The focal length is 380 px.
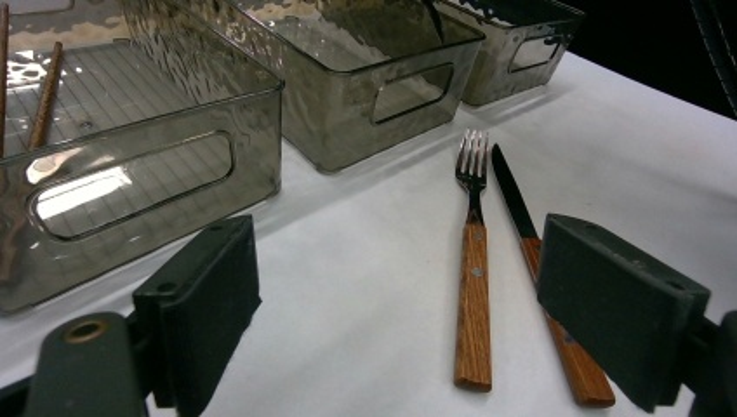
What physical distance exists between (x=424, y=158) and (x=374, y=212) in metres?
0.076

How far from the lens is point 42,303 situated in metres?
0.169

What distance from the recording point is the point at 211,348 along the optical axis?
7.3cm

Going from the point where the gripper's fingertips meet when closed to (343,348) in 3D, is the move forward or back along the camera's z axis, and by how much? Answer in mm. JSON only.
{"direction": "forward", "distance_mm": 66}

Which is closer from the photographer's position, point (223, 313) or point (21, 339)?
point (223, 313)

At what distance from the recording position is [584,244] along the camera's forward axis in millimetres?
80

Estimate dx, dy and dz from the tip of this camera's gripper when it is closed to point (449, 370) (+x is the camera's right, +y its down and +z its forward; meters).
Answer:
(0.029, 0.070, 0.066)

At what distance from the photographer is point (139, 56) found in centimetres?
33.7

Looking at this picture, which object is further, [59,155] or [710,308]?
[710,308]

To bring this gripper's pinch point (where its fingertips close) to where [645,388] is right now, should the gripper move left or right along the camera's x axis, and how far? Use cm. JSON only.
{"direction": "right", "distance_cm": 4.2}

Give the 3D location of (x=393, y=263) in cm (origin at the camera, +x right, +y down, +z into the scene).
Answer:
(1.5, 3.2, 22.0)

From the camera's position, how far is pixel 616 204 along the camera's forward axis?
0.965ft

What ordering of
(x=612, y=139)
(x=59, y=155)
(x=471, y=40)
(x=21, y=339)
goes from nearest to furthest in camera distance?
(x=59, y=155) < (x=21, y=339) < (x=471, y=40) < (x=612, y=139)

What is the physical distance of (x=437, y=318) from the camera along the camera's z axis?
7.81 inches

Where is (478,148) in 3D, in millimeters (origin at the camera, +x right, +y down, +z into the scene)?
(92, -50, 315)

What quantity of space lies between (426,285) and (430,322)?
0.022 meters

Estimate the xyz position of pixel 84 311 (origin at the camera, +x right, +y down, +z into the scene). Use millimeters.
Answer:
(-130, 47, 171)

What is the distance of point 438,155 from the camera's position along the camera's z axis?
30.3cm

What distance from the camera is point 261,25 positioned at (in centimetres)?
24.2

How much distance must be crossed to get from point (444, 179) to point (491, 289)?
95 millimetres

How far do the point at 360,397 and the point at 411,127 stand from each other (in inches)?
7.93

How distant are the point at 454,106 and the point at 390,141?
0.256ft

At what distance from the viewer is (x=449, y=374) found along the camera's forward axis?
7.02 inches

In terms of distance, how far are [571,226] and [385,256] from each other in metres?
0.144

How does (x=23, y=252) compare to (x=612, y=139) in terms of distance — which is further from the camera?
(x=612, y=139)

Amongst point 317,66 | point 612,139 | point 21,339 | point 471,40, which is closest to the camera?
point 21,339

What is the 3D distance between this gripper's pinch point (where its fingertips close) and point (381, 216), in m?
0.132
